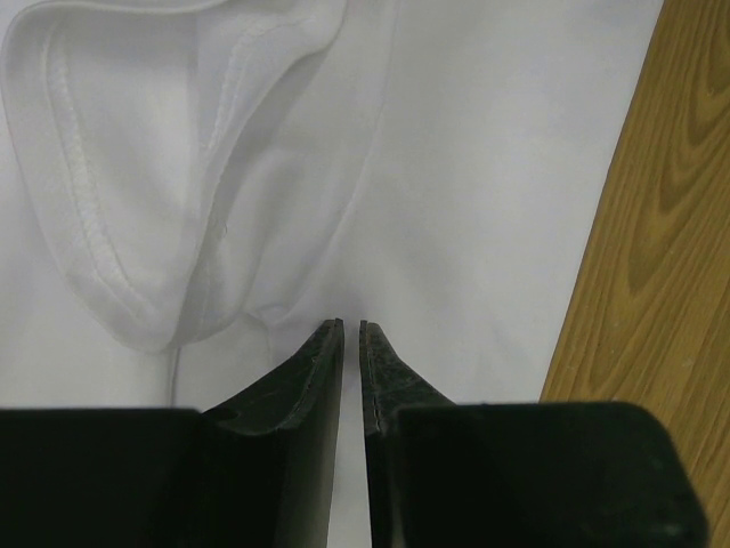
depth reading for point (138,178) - 14.5 centimetres
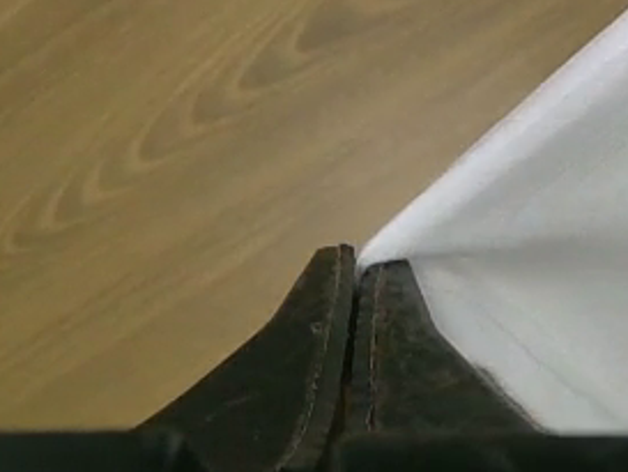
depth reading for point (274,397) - 8.9 centimetres
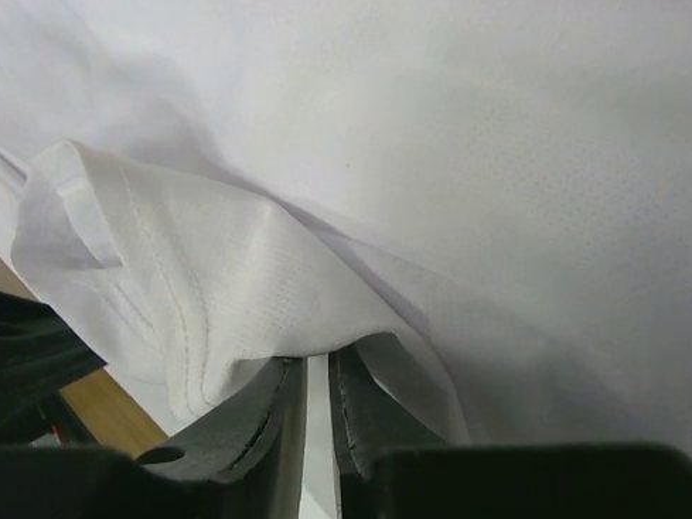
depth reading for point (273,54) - 13.2 centimetres
